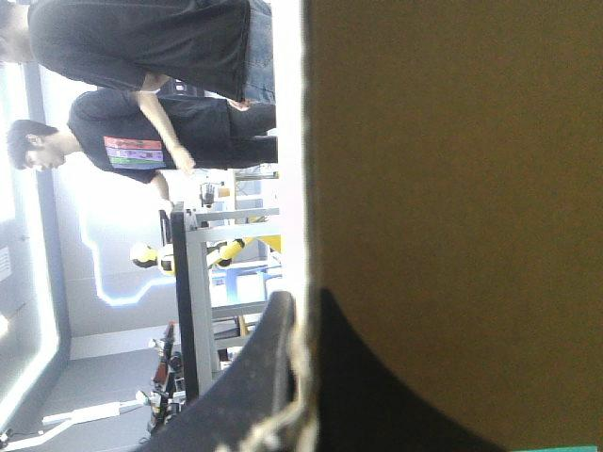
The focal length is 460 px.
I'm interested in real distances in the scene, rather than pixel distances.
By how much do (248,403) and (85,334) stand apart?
570.7cm

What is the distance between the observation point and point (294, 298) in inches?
4.40

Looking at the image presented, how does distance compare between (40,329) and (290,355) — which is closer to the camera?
(290,355)

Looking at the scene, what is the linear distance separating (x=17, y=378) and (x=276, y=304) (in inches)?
199.42

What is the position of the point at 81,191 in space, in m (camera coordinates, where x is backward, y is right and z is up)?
(-4.862, -2.240, 0.118)

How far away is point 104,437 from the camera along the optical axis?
3.476 m

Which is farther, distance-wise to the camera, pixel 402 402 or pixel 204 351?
pixel 204 351

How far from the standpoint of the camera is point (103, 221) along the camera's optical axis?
16.174ft

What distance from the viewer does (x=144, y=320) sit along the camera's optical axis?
16.766 feet

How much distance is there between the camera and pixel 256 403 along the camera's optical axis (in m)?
0.070

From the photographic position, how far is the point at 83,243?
494.4cm

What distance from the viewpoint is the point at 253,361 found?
84 mm

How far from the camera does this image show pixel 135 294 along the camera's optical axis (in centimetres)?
505.8

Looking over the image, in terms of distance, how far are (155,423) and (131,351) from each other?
2.973 meters

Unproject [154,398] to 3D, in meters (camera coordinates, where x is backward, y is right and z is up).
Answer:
(-2.243, -0.685, -0.937)

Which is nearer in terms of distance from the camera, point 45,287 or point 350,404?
point 350,404

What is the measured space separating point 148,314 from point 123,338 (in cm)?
34.1

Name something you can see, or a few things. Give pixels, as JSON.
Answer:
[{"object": "box", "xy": [452, 188]}]
